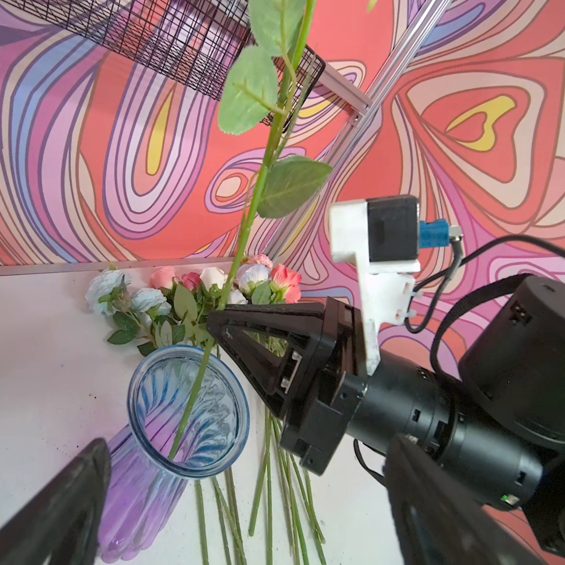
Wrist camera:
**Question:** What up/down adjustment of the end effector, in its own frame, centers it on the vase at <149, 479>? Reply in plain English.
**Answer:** The gripper should go 168 mm down.

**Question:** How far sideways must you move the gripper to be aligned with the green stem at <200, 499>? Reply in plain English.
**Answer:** From here, 55 mm left.

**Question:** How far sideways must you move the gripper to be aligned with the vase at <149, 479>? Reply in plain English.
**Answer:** From here, 77 mm left.

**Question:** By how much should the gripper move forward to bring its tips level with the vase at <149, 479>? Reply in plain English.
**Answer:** 102 mm forward.

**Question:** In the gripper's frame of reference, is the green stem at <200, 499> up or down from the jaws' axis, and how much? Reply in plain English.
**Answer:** 333 mm down in the tool frame.

